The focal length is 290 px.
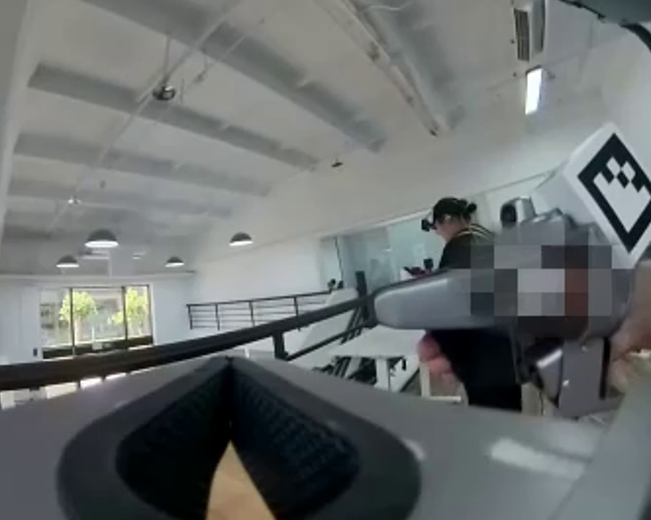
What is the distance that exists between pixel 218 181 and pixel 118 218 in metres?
2.35

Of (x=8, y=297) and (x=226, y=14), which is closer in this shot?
(x=226, y=14)

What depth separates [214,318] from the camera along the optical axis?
5.93 meters

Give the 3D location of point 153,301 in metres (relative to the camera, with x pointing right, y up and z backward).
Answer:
(-3.480, -0.958, -5.429)

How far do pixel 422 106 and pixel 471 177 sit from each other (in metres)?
1.63

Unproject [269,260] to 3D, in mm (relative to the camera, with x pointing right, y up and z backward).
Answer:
(-1153, -12, -6155)

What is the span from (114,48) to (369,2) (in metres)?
2.35

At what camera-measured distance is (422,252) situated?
6223mm

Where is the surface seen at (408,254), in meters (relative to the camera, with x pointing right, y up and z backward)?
(1.717, 0.104, -6.303)

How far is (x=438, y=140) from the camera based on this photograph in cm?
502.7

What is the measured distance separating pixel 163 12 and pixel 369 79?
2.58 metres

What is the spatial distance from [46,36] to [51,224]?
164.46 inches

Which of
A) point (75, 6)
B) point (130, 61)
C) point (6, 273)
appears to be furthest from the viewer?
point (6, 273)

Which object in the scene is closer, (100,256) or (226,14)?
(226,14)

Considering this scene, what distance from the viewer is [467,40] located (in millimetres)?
2858

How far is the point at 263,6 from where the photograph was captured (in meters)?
1.96

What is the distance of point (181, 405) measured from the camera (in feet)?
0.25

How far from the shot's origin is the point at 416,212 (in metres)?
5.39

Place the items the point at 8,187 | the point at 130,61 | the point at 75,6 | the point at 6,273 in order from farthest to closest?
1. the point at 6,273
2. the point at 8,187
3. the point at 130,61
4. the point at 75,6

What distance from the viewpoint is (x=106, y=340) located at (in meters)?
4.83

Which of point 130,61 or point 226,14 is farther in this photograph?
point 130,61

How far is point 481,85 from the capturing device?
12.649ft

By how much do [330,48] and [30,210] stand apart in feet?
19.65
